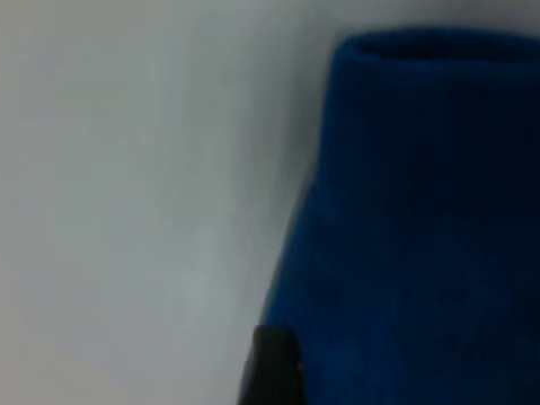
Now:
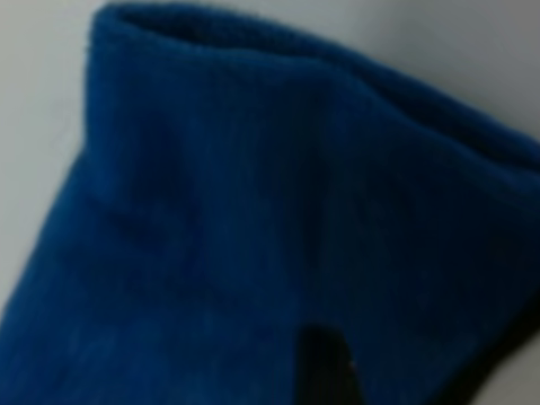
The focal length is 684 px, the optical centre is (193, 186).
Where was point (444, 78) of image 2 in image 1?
out of view
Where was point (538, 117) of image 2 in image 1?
out of view
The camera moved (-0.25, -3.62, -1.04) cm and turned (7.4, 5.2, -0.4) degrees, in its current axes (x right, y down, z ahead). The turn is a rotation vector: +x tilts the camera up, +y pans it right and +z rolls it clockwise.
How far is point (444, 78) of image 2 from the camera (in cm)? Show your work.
Match in image 1: out of view, so can't triangulate
Estimated depth ≈ 15.2 cm
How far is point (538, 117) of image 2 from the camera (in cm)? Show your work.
Match in image 1: out of view, so can't triangulate
Estimated depth ≈ 15.4 cm
